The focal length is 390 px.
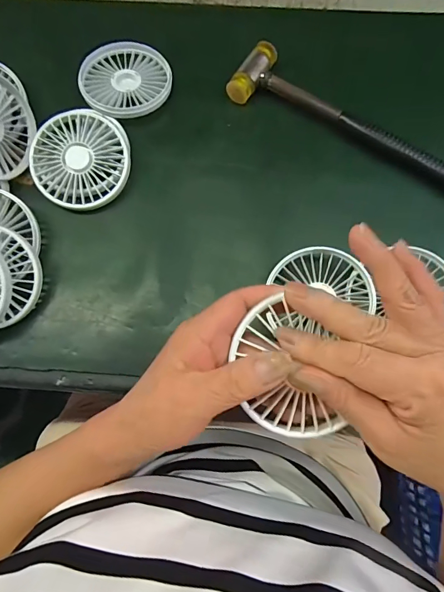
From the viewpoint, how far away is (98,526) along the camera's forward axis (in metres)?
0.210

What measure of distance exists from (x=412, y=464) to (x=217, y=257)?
21.4cm

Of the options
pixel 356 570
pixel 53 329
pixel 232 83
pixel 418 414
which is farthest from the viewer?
pixel 232 83

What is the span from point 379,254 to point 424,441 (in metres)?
0.095

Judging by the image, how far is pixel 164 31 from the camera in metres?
0.410

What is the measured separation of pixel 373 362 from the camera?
0.192m

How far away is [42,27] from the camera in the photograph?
41.8cm

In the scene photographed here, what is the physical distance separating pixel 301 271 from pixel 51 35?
0.371 metres

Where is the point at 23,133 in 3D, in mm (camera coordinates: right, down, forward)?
(-195, -159, 379)

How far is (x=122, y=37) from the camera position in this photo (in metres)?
0.412

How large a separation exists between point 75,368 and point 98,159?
0.620 ft

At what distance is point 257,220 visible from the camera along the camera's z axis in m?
0.357

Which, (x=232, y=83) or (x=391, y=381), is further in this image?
(x=232, y=83)

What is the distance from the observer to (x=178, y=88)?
0.386m

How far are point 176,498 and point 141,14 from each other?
472 millimetres

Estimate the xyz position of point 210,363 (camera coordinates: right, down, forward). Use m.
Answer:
(-0.007, 0.039, 0.224)

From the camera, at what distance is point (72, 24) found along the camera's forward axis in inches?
16.57

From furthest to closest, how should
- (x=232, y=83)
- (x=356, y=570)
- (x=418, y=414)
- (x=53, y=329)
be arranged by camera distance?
(x=232, y=83) → (x=53, y=329) → (x=356, y=570) → (x=418, y=414)

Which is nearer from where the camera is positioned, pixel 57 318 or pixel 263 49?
pixel 57 318

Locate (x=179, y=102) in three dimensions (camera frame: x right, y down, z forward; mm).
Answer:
(-42, -192, 384)

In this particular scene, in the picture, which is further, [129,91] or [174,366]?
[129,91]

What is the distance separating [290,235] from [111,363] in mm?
197

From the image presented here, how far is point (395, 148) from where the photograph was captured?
351 mm
